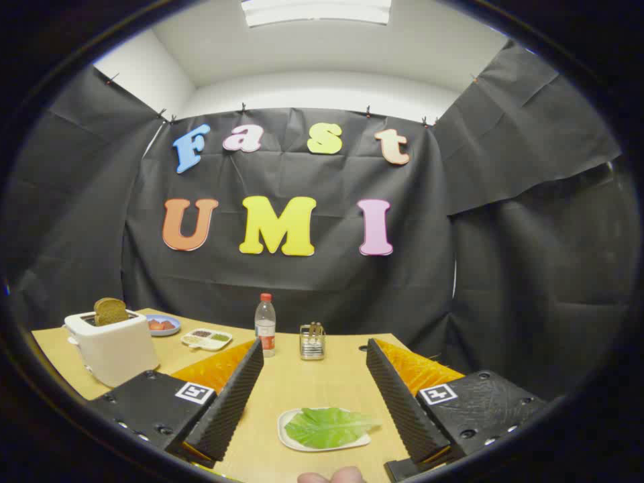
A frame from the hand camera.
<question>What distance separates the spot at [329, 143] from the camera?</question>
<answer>The spot at [329, 143] sits about 109.8 centimeters away.</answer>
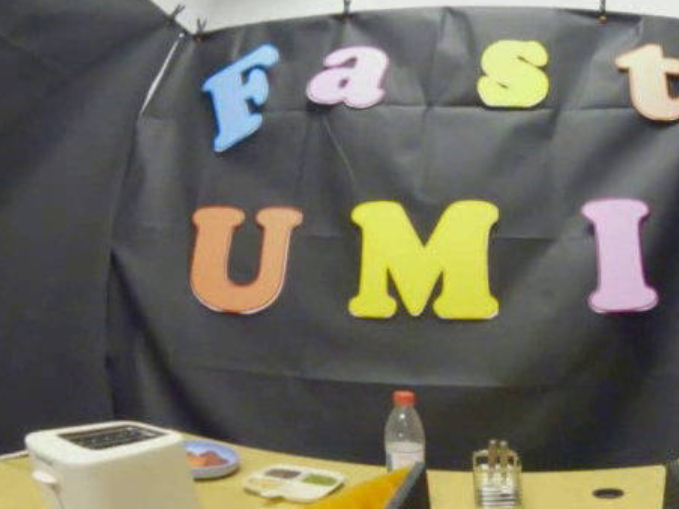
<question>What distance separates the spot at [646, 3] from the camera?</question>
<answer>The spot at [646, 3] sits about 110.4 centimeters away.</answer>
